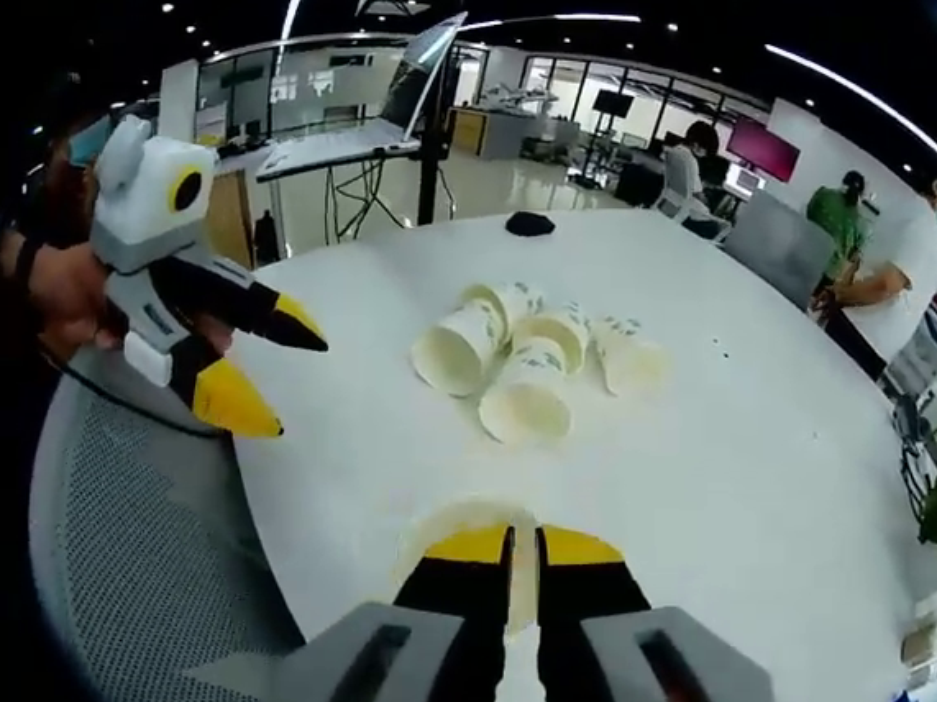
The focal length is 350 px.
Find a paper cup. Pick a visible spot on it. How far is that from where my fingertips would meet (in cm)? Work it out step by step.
Where the fingertips would meet: at (551, 497), depth ≈ 12.8 cm
Paper cup: at (525, 409), depth ≈ 27.3 cm
Forward = object depth − fingertip depth = 27.3 − 12.8 = 14.5 cm
Right of the fingertips ≈ -0.9 cm
Down from the fingertips ≈ -1.3 cm
Straight-line distance = √(forward² + right² + down²) = √(14.5² + (-0.9)² + (-1.3)²) = 14.6 cm
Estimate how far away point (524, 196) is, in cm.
309.4
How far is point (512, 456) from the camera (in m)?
0.281
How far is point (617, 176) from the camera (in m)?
3.799
